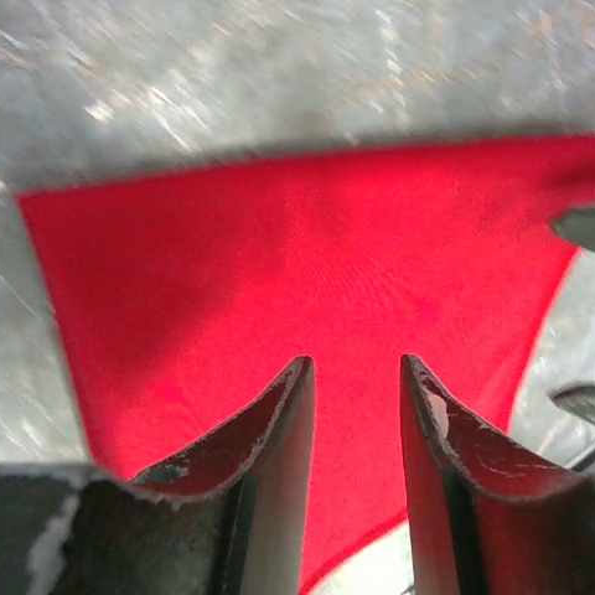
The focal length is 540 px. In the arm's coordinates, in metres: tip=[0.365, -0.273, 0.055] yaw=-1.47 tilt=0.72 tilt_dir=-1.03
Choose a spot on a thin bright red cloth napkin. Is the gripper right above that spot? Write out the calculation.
Thin bright red cloth napkin: at (362, 257)
Where the gripper would land: (275, 299)
Error right in the image ~ 0.036 m
Error up in the image ~ 0.002 m
Image right, in the arm's axes = (cos(yaw), sin(yaw)) = (cos(-1.47), sin(-1.47)) = (0.101, -0.995)
Image up, in the arm's axes = (-sin(yaw), cos(yaw)) = (0.995, 0.101)
Move = error right * image right + error up * image up = 0.036 * (0.101, -0.995) + 0.002 * (0.995, 0.101) = (0.006, -0.036) m
New position = tip + move = (0.365, -0.273) + (0.006, -0.036) = (0.371, -0.309) m
Distance to move = sqrt(0.006**2 + (-0.036)**2) = 0.036 m
Lined up (within 0.02 m)? 0.036 >= 0.02, so no
